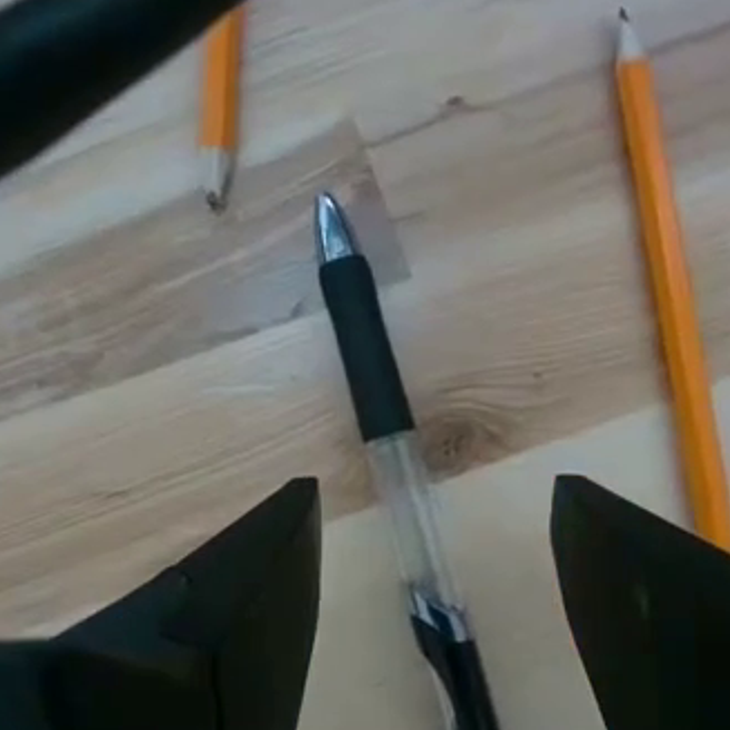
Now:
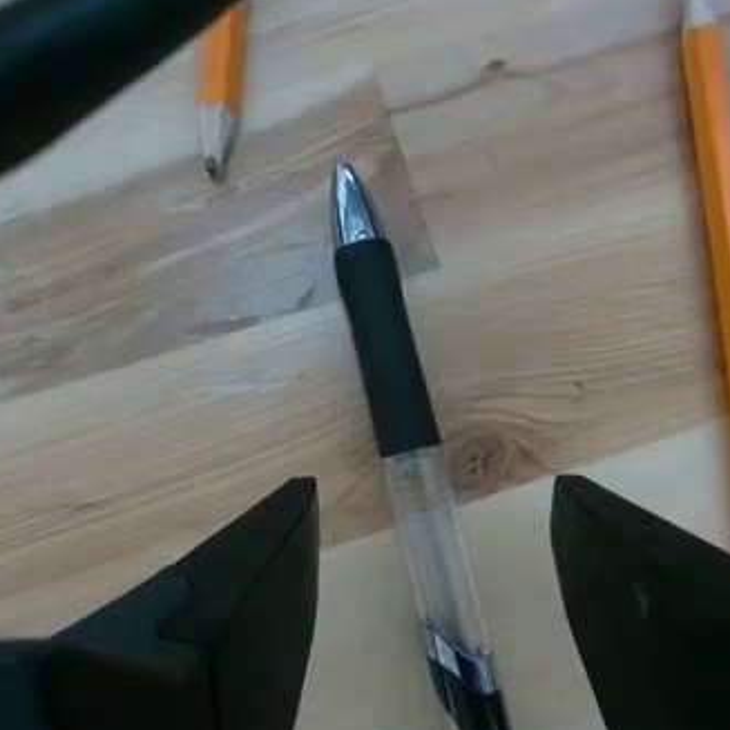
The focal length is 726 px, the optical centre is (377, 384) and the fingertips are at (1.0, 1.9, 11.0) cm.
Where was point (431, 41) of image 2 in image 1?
[399, 83]
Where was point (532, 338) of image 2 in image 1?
[495, 335]
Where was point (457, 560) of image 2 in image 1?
[432, 528]
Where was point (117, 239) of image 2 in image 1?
[133, 266]
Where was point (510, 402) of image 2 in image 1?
[477, 392]
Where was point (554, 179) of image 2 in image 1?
[510, 198]
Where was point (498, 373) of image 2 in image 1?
[466, 368]
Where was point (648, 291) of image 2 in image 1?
[596, 291]
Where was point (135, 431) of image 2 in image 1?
[154, 429]
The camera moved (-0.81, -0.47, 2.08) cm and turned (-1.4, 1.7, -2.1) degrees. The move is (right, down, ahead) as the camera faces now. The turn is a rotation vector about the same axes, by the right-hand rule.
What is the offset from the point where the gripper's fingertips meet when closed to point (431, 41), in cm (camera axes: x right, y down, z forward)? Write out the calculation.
Same point in image 1: (399, 83)
Lens distortion: small
With the camera's turn undone = (399, 83) rotated by (1.4, -1.7, 2.1) degrees = (389, 63)
Disparity in x = 389 − 431 = -42 px
Pixels from centre = 389 − 377 = 12 px
Depth = (focal length × move right − pixels from centre × move ahead) / disparity = (726 × (-0.81) − 12 × 2.08) / (-42) = (-588.06 − 24.96) / (-42) = -613.02 / (-42) = 14.6 cm
Right of the camera = (x − centre x) × depth / focal length = (431 − 377) × 14.6 / 726 = 1.1 cm
Down from the camera = (y − centre y) × depth / focal length = (41 − 384) × 14.6 / 726 = -6.9 cm
From the fingertips = (right, down, depth) − fingertips = (1.1, -6.9, 14.6) − (1.0, 1.9, 11.0) = (0.1, -8.8, 3.6) cm
Would closing now pinch that exact spot? no
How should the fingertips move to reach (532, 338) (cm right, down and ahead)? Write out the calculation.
Same point in image 1: (495, 335)
Lens distortion: small
With the camera's turn undone = (495, 335) rotated by (1.4, -1.7, 2.1) degrees = (475, 321)
Disparity in x = 475 − 532 = -57 px
Pixels from centre = 475 − 377 = 98 px
Depth = (focal length × move right − pixels from centre × move ahead) / disparity = (726 × (-0.81) − 98 × 2.08) / (-57) = (-588.06 − 203.84) / (-57) = -791.9 / (-57) = 13.9 cm
Right of the camera = (x − centre x) × depth / focal length = (532 − 377) × 13.9 / 726 = 3.0 cm
Down from the camera = (y − centre y) × depth / focal length = (338 − 384) × 13.9 / 726 = -0.9 cm
From the fingertips = (right, down, depth) − fingertips = (3.0, -0.9, 13.9) − (1.0, 1.9, 11.0) = (2.0, -2.8, 2.9) cm
Would closing now pinch that exact spot? no
